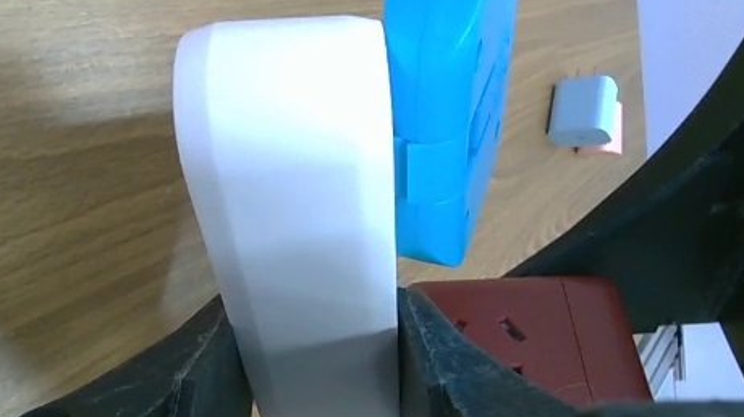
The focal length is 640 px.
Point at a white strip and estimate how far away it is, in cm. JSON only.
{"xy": [280, 97], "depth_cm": 8.7}
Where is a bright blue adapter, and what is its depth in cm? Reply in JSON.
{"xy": [450, 7], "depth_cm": 10.1}
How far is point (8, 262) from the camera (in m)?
0.17
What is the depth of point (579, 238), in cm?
16.9
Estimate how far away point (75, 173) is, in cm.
18.6
